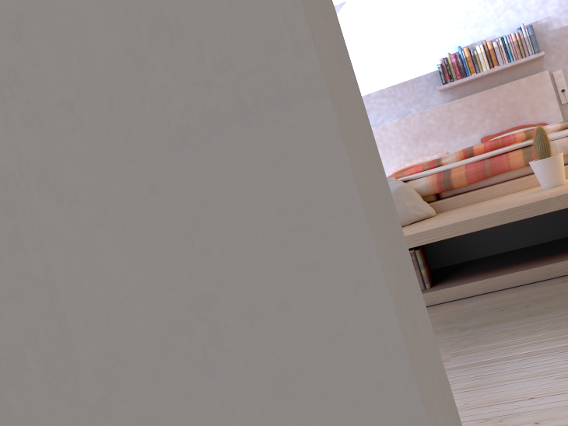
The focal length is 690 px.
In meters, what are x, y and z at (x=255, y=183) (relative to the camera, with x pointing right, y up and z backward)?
(-0.04, 0.04, -0.94)

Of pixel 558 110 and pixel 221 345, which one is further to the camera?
pixel 558 110

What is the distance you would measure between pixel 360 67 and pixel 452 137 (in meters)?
1.09

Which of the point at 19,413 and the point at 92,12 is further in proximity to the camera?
the point at 19,413

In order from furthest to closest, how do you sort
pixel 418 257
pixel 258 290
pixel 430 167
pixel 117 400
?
pixel 430 167 > pixel 418 257 > pixel 117 400 > pixel 258 290

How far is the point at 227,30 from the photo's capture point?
927 mm

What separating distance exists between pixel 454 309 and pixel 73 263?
1912 millimetres

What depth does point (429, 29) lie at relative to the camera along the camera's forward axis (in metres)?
6.26

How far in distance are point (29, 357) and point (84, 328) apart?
12 cm

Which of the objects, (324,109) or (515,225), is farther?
(515,225)

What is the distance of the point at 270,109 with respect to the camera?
0.92 meters

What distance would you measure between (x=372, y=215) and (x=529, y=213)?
1.95 m

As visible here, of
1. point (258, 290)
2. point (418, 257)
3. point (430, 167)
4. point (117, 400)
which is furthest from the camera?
point (430, 167)

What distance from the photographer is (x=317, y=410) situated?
95cm

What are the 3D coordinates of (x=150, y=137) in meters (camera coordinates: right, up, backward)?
(-0.19, 0.11, -0.98)

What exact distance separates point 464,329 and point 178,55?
5.58ft

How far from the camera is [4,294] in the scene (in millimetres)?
1096

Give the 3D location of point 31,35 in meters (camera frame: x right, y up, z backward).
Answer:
(-0.38, 0.27, -1.03)

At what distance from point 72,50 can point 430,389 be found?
71 centimetres

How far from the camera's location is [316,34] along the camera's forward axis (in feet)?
3.02

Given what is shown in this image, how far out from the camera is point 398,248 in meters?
1.03

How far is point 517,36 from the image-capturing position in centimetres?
585

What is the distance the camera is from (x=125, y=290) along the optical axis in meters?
1.02
